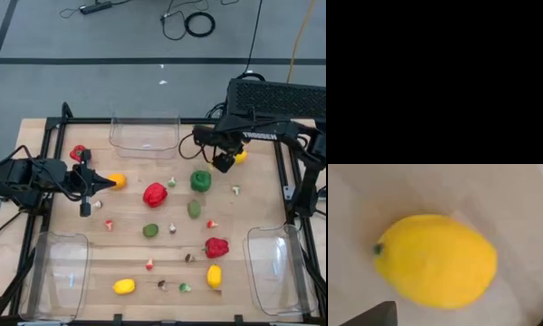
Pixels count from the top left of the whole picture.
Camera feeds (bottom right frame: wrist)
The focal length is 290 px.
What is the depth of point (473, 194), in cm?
17.9
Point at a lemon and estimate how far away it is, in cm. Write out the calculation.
Location: (436, 260)
Edge pixels: (414, 302), (455, 220)
Apparent size = √((455 − 414)² + (302 − 220)²) = 92 px
True size ≈ 4.7 cm
Distance = focal length × true size / apparent size = 290 × 4.7 / 92 = 14.8 cm
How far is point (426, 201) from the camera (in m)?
0.17
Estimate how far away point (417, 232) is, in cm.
14.1
